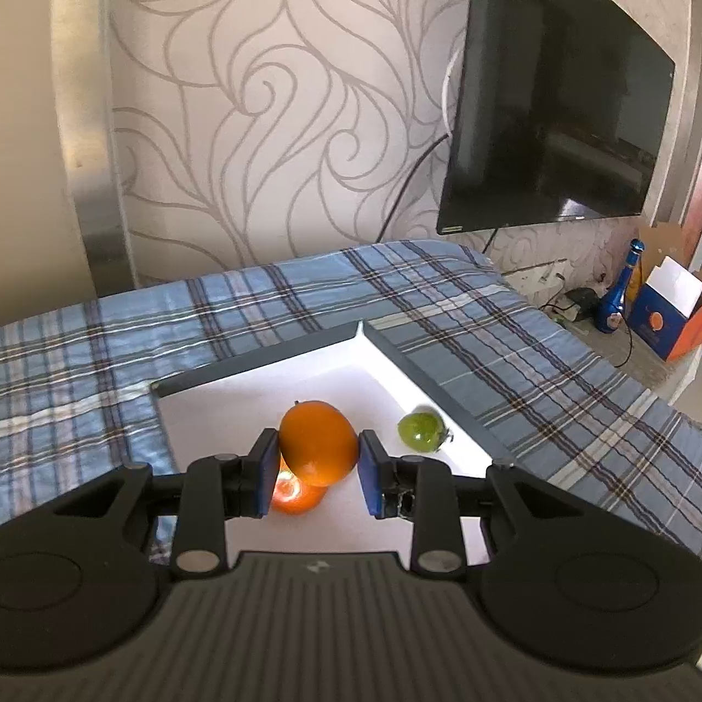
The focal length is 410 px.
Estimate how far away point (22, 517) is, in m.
0.061
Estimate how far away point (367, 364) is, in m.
0.326
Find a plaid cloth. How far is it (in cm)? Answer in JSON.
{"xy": [17, 414], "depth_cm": 27.0}
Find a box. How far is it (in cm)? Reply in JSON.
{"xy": [672, 335], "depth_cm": 92.7}
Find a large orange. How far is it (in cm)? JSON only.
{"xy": [315, 439], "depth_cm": 13.6}
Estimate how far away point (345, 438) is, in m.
0.139
